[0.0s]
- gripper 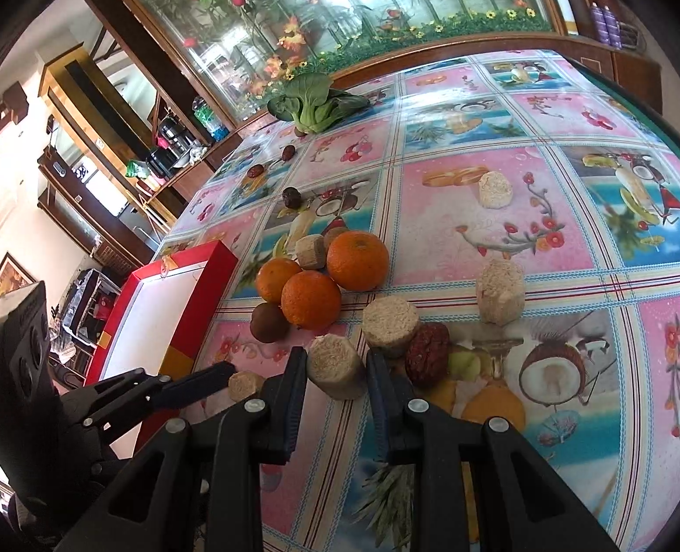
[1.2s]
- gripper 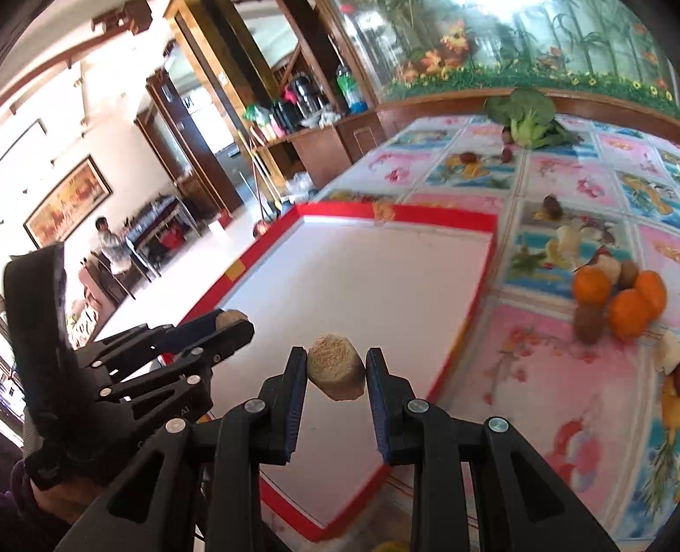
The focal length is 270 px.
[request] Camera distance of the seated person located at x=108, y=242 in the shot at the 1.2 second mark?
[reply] 96.7 inches
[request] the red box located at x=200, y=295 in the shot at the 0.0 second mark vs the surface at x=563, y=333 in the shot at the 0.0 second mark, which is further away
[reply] the red box located at x=200, y=295 in the shot at the 0.0 second mark
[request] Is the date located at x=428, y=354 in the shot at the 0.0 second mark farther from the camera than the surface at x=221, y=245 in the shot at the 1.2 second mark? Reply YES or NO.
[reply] NO
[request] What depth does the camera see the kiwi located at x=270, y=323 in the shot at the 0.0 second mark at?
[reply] 6.1 inches
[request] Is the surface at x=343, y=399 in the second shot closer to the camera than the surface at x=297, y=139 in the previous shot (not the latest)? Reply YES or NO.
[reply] YES
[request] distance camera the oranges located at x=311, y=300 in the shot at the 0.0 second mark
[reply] 5.4 inches
